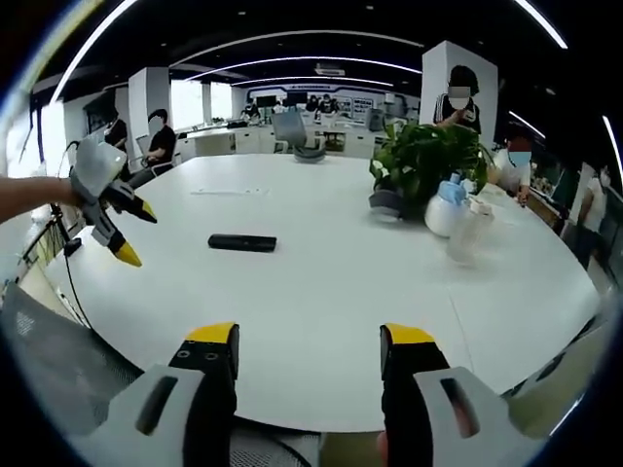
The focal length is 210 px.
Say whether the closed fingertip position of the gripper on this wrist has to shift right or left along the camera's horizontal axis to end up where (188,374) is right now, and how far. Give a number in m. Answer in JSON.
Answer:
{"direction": "left", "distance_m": 0.058}

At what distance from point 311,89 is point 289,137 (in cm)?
390.6

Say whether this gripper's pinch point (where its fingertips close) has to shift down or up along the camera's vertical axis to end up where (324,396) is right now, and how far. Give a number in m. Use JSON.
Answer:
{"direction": "down", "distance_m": 0.135}

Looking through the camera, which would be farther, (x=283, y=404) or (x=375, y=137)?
(x=375, y=137)

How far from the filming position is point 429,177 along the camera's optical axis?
45.2 centimetres

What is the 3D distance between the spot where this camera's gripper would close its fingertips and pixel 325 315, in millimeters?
173

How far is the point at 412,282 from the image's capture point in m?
0.34

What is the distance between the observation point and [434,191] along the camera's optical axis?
459 mm

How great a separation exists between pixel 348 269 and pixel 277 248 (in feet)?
0.49

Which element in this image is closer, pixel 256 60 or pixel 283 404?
pixel 283 404

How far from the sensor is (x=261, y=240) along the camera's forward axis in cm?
41.6

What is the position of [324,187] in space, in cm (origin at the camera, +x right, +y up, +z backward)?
(5.2, 16.4, -70.7)

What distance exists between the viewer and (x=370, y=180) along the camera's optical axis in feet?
2.60

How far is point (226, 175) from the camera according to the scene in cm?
82.0

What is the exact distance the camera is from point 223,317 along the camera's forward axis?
10.71 inches

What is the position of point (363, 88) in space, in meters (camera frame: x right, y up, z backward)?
(1.474, 4.012, -4.466)

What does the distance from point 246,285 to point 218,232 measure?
197 mm

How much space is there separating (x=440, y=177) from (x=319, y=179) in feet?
1.48

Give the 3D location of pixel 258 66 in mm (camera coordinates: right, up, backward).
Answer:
(-1395, 4546, -4071)

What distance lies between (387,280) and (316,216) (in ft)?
0.85

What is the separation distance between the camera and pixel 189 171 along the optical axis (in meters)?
0.93

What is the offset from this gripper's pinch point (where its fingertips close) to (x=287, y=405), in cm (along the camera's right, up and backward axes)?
(-3.7, -14.2, -4.7)

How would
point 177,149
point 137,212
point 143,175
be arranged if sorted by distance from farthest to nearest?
point 177,149, point 143,175, point 137,212

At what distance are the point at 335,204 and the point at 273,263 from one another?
0.29 metres

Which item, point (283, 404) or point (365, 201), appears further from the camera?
point (365, 201)

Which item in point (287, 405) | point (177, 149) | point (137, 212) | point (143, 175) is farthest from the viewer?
point (177, 149)

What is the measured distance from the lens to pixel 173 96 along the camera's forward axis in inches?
134.24
